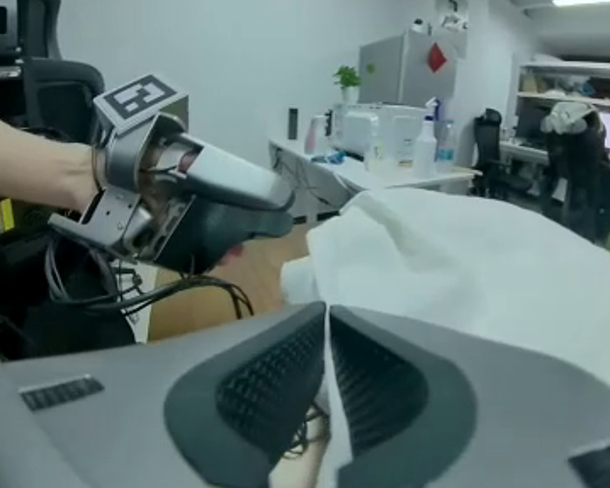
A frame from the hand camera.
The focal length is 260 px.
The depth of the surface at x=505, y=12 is 1.77 m.
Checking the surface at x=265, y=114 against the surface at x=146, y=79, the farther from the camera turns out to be the surface at x=265, y=114.
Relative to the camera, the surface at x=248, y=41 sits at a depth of 1.31 m.
